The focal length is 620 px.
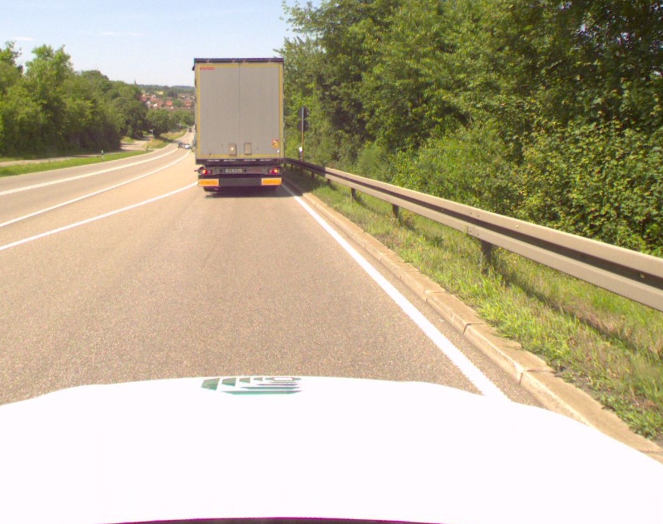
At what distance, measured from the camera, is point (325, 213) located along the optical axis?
13201mm

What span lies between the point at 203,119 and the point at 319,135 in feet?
67.7

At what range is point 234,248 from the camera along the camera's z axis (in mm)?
8979

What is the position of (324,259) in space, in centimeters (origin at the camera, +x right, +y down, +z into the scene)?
(-15, -5, 825)

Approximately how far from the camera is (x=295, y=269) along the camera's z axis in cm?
762

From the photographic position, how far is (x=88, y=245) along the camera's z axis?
361 inches

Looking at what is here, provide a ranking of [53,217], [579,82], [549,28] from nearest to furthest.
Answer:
[549,28], [579,82], [53,217]

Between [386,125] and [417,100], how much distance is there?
5.32ft

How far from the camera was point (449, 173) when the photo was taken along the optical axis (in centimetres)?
1477

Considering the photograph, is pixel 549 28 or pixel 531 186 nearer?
pixel 549 28

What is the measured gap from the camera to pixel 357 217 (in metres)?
11.6

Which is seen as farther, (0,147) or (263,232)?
(0,147)

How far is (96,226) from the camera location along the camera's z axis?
37.1 feet

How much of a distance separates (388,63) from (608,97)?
9.53m

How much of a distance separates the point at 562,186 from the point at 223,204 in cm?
840

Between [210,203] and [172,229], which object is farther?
[210,203]

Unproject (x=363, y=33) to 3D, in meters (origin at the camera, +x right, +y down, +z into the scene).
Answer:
(1.13, -8.43, 22.38)

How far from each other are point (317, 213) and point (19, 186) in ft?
47.5

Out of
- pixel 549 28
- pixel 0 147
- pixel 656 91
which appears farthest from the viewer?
pixel 0 147

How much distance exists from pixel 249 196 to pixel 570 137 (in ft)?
33.0

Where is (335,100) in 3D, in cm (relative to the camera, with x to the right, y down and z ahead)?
(13, -824, 3142)

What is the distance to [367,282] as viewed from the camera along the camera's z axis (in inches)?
281

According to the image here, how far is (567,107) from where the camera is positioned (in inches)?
392
